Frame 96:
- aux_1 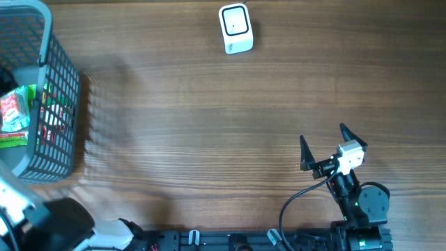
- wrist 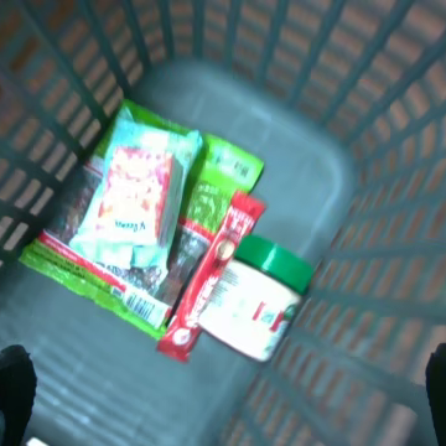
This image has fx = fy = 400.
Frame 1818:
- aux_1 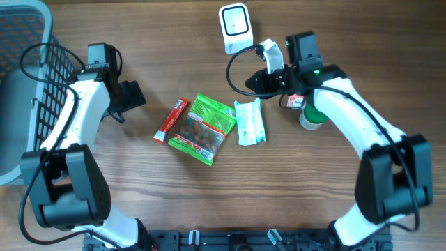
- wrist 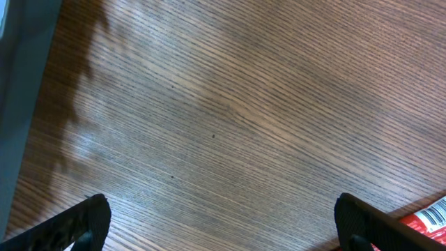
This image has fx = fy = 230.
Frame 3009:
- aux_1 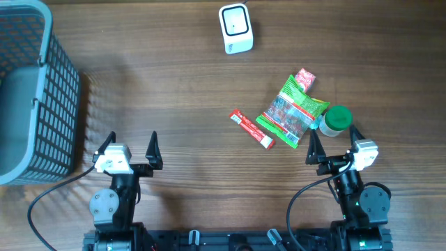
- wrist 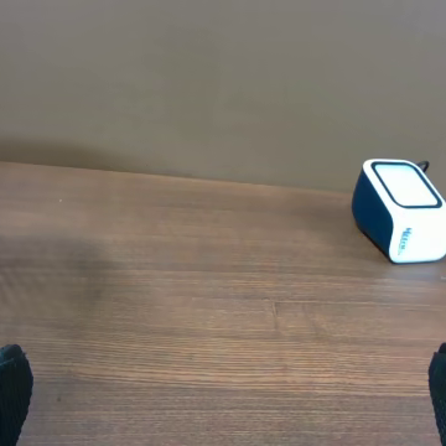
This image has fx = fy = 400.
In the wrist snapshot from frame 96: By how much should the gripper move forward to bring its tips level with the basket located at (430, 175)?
6.5 in
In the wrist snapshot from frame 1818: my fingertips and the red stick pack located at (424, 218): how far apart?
6.2 in
